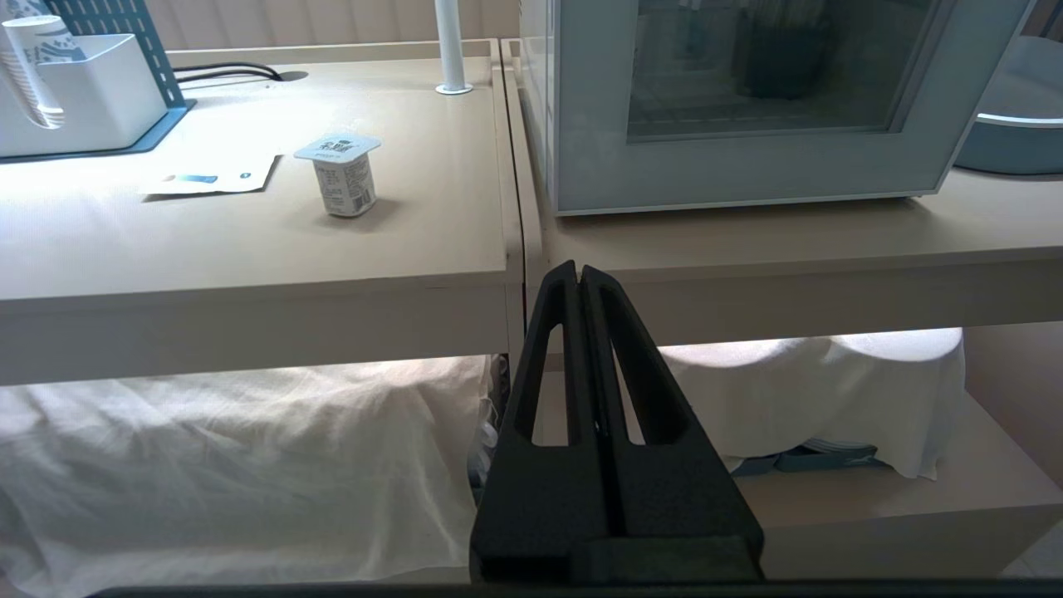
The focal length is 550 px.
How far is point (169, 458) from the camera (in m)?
0.754
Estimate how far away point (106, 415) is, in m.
0.756
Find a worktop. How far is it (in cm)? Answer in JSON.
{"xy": [249, 242], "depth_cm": 50.0}
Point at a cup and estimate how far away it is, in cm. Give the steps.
Position in the image: (342, 174)
Opposite edges: (332, 216), (338, 133)
Size in the image = sqrt((338 - 332)^2 + (216 - 133)^2) = 83 px
Physical size: about 8.0 cm
Distance = focal length * physical size / size in the image = 550 * 8.0 / 83 = 53.0 cm
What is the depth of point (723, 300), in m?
0.496
